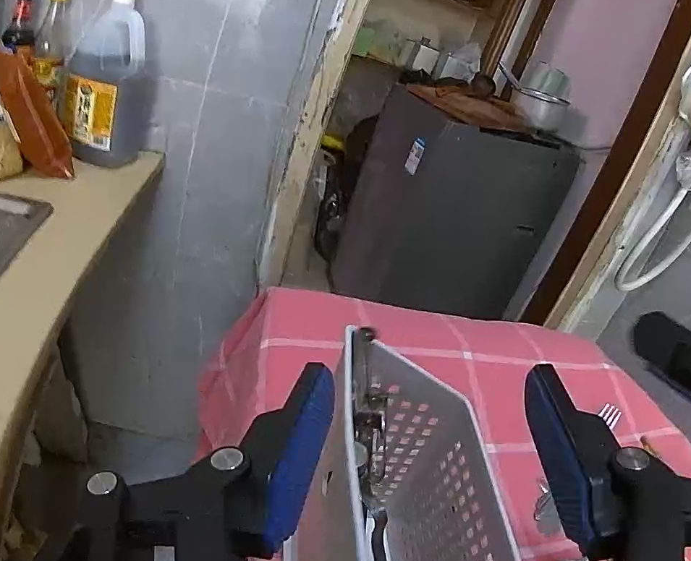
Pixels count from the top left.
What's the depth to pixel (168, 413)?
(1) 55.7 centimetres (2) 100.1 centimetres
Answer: (2)
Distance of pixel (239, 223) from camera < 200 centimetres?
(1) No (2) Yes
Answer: (2)
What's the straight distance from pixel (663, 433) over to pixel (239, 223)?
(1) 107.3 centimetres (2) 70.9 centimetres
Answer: (2)
